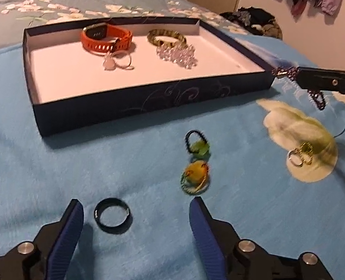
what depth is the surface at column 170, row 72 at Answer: 10.5 in.
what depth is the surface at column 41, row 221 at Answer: 4.5 in.
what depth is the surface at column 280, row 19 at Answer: 58.9 in.
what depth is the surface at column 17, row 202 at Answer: 4.6 in.
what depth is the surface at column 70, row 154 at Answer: 6.1 in.
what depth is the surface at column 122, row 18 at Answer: 11.9 in.
